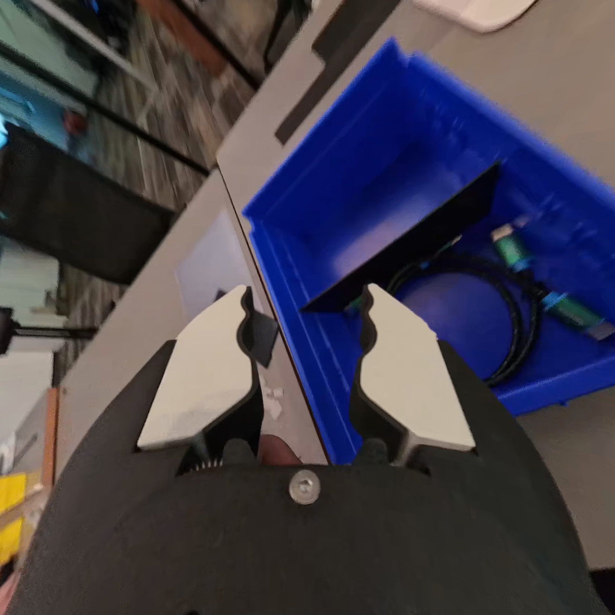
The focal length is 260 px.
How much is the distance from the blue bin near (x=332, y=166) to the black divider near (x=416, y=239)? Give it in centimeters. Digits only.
13
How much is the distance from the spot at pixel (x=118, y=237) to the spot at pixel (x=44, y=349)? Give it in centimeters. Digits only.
451
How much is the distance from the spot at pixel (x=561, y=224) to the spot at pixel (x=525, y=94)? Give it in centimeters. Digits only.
17
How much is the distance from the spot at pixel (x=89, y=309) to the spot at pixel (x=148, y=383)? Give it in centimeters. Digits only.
438
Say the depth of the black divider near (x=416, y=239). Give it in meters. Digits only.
0.22
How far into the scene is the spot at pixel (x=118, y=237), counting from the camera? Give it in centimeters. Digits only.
93
